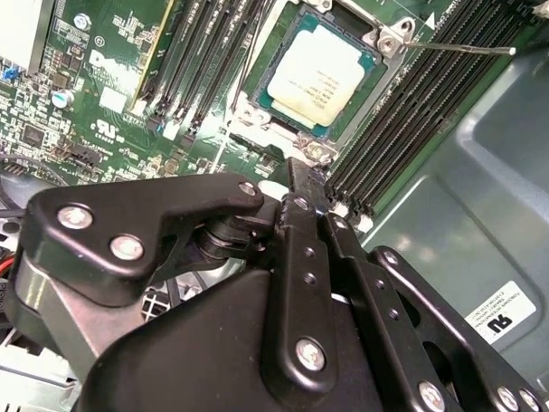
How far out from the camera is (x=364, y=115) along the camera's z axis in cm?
21.2

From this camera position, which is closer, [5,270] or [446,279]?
[446,279]

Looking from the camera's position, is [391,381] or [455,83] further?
[455,83]

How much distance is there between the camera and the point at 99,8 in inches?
7.10

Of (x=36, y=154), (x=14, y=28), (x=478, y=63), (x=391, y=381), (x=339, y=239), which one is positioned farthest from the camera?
(x=36, y=154)

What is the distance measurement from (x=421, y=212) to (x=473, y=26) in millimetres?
105

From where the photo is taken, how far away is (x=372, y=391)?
7.1 cm

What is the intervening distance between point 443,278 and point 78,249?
0.170 m

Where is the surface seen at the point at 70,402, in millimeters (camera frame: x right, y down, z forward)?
(-128, 124, 224)

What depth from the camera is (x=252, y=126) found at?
208 mm

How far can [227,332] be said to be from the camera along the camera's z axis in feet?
0.221

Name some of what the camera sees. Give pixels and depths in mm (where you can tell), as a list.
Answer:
- cpu cover [374, 92]: 205 mm
- thin lever [464, 50]

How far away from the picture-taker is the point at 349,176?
0.233 m

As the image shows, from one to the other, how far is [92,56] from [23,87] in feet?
0.151

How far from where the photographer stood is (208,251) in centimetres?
10.7

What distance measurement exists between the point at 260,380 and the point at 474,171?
177 millimetres

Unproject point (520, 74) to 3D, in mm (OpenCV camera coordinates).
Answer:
(137, -73, 196)

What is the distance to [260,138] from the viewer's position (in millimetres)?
208
